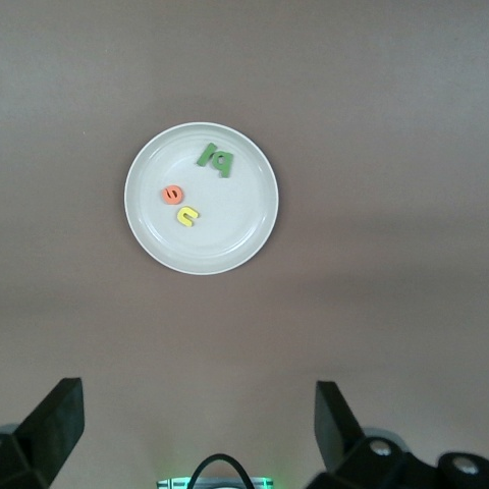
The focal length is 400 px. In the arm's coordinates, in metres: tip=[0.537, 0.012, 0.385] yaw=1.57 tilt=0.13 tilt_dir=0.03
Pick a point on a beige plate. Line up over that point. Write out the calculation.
Beige plate: pixel (236, 219)
Spot straight below the gripper: (216, 219)
Offset right in the picture ≈ 0.027 m
Offset up in the picture ≈ 0.000 m
Picture right, in the arm's axes = (cos(yaw), sin(yaw)) = (cos(1.57), sin(1.57)) = (0.001, 1.000)
Picture up, in the arm's axes = (-sin(yaw), cos(yaw)) = (-1.000, 0.001)
Move = offset right × picture right + offset up × picture up = 0.027 × (0.001, 1.000) + 0.000 × (-1.000, 0.001) = (0.000, 0.027) m
Target = tip + move = (0.537, 0.012) + (0.000, 0.027) = (0.537, 0.039) m
Distance to move = √(0.000² + 0.027²) = 0.027 m
Lined up before the move (within 0.02 m)? 0.027 ≥ 0.02, so no
